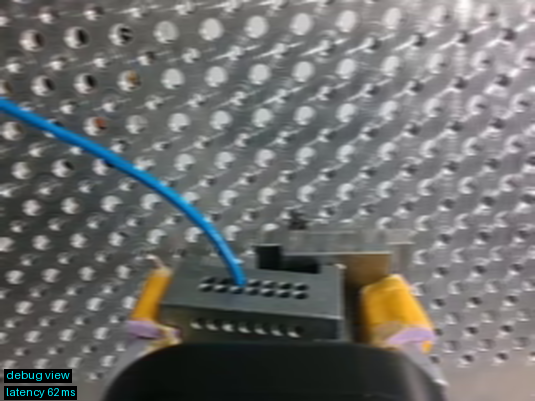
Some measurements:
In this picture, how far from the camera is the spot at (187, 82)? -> 0.236 meters
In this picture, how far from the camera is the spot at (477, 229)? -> 0.266 meters
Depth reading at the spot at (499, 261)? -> 0.274 meters
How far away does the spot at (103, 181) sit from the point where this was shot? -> 0.255 meters
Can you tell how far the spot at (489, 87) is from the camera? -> 0.237 meters
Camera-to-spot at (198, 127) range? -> 0.244 meters
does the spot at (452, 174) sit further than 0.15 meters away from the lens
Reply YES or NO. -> YES
